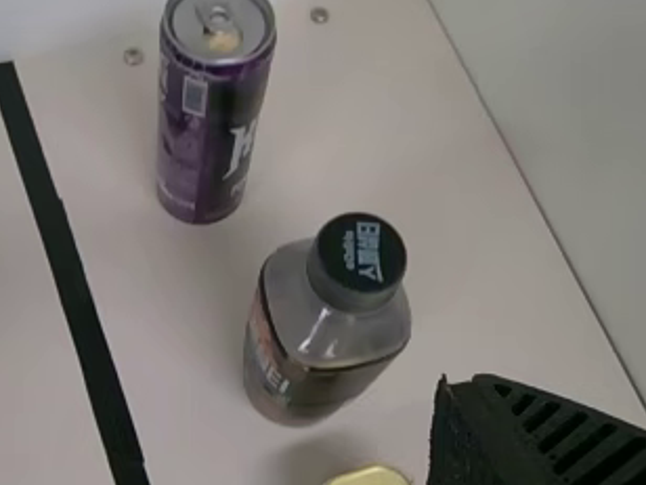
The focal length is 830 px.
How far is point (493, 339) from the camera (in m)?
0.513
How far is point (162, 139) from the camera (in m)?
0.467
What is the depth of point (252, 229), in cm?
52.7
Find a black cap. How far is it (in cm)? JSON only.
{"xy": [357, 259], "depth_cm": 33.9}
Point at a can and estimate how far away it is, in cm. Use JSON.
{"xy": [217, 34], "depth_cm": 39.3}
